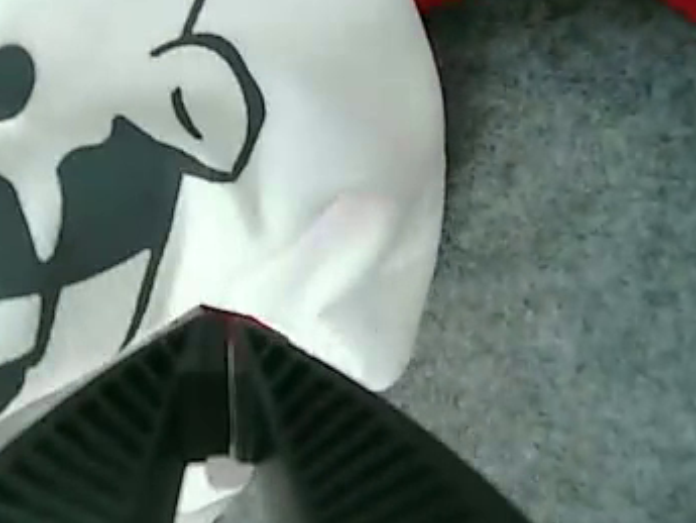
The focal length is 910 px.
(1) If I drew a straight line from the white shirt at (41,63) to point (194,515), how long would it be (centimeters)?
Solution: 13.5
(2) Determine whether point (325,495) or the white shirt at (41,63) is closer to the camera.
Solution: point (325,495)
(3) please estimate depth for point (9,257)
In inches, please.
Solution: 5.0
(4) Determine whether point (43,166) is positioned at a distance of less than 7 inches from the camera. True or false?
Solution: True.
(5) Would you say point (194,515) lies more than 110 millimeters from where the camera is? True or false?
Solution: True.
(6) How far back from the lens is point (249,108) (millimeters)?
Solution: 148
